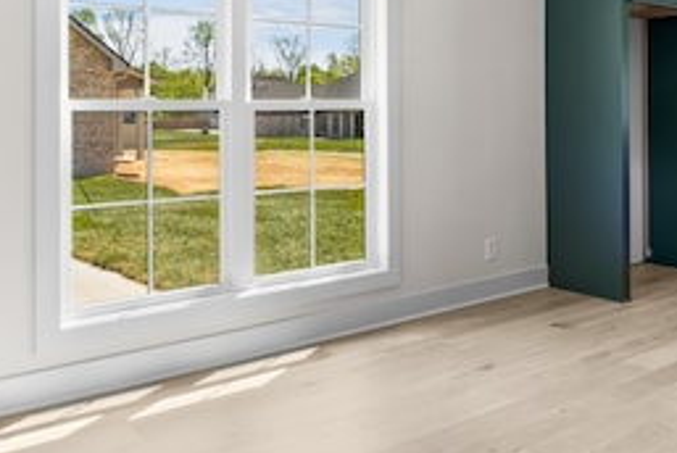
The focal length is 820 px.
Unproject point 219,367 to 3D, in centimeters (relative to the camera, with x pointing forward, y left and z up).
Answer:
(394, 50, -62)

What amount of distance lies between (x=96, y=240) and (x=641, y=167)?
12.2 feet

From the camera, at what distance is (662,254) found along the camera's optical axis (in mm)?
5682

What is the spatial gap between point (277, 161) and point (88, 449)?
5.27 feet

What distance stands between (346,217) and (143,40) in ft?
4.49

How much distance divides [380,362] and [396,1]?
1856mm

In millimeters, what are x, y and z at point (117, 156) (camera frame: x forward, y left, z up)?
(3757, 923, 317)

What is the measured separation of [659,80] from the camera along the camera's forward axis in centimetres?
549

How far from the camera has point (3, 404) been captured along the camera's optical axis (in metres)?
3.48

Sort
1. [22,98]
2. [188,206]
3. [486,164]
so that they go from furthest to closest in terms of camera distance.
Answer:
[486,164]
[188,206]
[22,98]

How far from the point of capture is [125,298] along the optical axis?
383cm

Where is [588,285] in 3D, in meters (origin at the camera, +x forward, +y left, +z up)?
(4.87, -1.53, -0.36)

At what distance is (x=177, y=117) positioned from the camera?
12.9ft

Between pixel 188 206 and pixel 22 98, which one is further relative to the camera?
pixel 188 206

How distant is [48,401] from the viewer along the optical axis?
3572 mm

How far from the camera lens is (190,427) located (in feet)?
10.6

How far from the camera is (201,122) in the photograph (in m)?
4.00

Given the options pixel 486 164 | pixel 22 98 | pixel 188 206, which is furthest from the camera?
pixel 486 164

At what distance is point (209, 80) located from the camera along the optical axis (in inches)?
155

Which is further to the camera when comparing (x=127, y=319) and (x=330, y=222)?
(x=330, y=222)

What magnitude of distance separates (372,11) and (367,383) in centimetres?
194

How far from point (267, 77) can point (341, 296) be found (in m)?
1.16

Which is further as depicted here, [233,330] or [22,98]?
[233,330]
